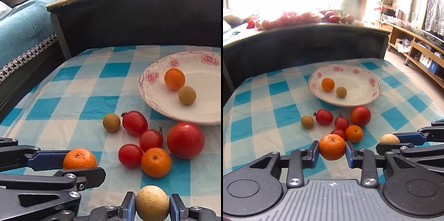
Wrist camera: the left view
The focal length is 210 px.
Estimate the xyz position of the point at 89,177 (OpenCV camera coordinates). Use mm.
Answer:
(-18, 54, 161)

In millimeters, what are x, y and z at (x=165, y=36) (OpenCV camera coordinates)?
(114, -168, 429)

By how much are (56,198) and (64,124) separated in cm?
21.8

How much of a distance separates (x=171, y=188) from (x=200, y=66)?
22.9cm

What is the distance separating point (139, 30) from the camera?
1.459 ft

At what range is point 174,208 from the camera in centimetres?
9.9

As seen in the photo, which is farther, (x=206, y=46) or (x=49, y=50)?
(x=49, y=50)

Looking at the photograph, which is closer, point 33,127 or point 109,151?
point 109,151

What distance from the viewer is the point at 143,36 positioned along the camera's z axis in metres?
0.451

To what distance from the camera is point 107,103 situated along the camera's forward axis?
337 mm

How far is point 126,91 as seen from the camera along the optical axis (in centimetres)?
34.7

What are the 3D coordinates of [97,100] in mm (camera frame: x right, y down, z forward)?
(-22, -16, 347)

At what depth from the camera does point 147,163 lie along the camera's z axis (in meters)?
0.210

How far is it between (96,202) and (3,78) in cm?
36.4

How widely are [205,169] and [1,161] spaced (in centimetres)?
20.8

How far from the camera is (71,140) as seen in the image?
293 mm

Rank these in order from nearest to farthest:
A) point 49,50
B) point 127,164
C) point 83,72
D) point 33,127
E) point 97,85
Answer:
point 127,164 < point 33,127 < point 97,85 < point 83,72 < point 49,50

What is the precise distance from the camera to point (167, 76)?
302 mm

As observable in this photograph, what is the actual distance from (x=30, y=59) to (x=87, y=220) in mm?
505

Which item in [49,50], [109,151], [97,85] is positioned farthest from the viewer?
[49,50]

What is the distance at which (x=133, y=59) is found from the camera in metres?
0.430

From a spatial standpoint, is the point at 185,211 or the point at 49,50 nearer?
the point at 185,211

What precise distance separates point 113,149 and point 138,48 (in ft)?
0.936
